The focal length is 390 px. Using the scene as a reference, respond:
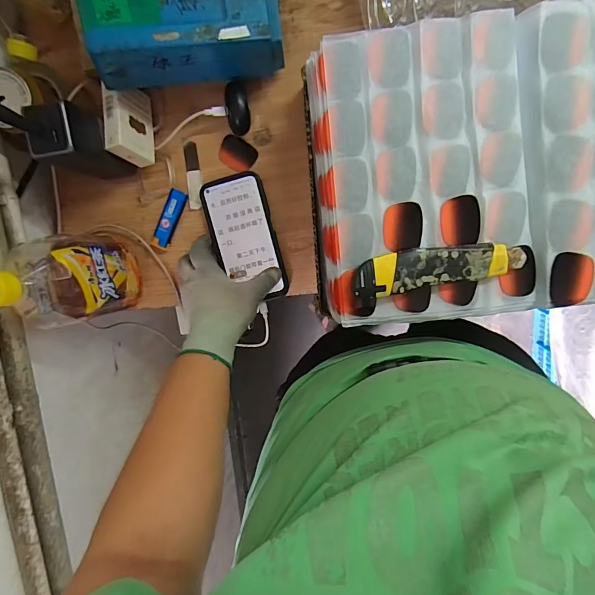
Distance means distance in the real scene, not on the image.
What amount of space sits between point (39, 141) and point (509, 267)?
47.7cm

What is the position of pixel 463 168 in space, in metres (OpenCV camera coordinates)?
(0.156, -0.121, 0.362)

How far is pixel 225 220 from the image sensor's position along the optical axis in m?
0.50

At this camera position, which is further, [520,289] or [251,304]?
[251,304]

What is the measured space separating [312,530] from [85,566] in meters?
0.20

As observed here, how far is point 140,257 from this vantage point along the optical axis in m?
0.53

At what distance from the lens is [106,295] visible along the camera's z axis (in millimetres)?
439

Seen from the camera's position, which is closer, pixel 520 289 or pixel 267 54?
pixel 520 289

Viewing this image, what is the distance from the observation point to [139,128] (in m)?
0.47

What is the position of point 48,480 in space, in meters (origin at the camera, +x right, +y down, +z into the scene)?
(-0.297, 0.217, 0.459)

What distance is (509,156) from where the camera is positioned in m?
0.36

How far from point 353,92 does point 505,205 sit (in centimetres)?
17.9

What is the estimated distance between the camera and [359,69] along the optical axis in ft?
1.16

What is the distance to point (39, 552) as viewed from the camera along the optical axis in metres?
0.44

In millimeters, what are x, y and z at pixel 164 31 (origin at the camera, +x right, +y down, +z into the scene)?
(-129, -257, 372)

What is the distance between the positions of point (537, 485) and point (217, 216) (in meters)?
0.43

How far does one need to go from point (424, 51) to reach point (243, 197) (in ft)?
0.83

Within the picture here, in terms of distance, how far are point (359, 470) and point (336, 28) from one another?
0.49 meters

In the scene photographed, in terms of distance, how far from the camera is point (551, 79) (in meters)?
0.34

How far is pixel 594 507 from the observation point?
213mm

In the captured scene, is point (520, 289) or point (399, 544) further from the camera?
point (520, 289)

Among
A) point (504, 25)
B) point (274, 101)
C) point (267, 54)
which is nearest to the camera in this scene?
point (504, 25)

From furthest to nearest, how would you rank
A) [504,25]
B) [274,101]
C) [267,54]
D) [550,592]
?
[274,101] → [267,54] → [504,25] → [550,592]
